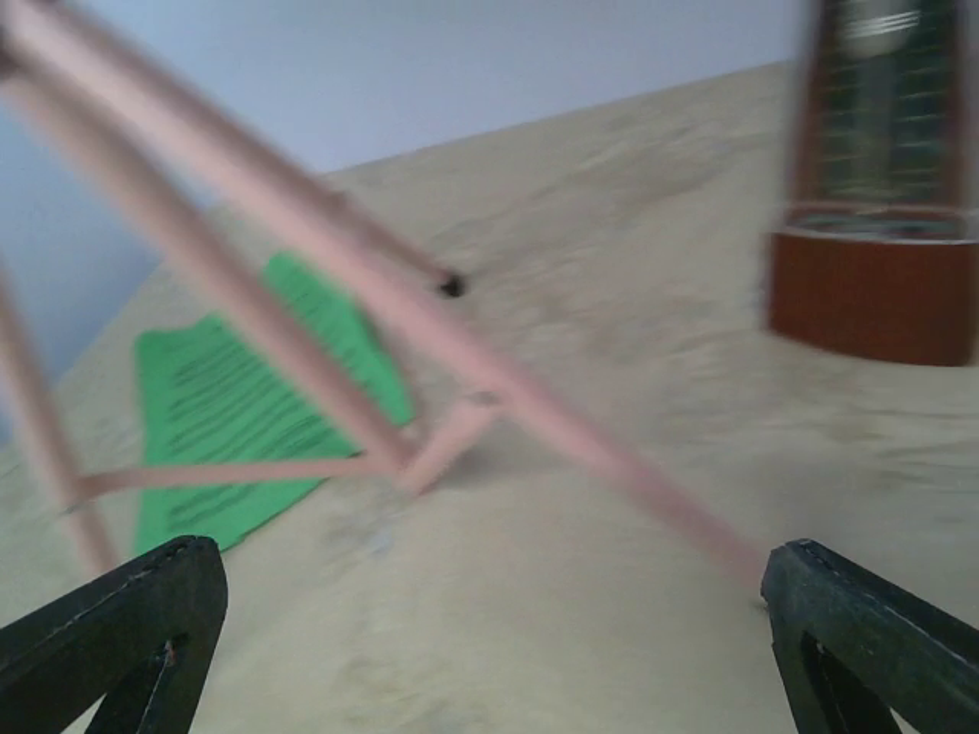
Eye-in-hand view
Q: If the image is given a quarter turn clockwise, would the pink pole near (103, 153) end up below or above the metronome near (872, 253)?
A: above
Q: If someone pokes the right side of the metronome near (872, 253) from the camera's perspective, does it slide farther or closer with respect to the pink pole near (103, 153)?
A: closer
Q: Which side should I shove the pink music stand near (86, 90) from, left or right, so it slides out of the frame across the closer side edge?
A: right
